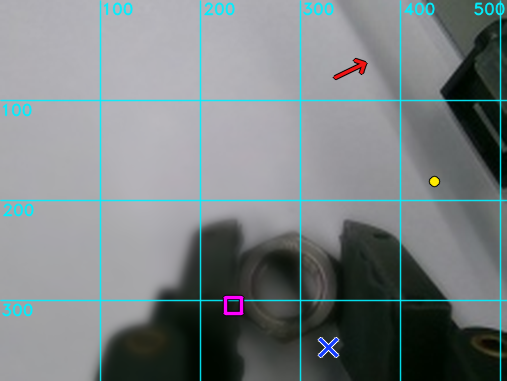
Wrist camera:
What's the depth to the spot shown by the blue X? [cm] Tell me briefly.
Maybe 10.5 cm.
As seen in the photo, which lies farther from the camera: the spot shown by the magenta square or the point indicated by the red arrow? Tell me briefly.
the point indicated by the red arrow
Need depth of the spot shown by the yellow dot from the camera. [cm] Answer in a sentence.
It's 11.6 cm away.
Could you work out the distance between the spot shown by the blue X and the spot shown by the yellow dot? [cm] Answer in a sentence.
It's about 4.5 cm.
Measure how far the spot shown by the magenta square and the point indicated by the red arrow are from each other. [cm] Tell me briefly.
About 7.8 cm, straight-line.
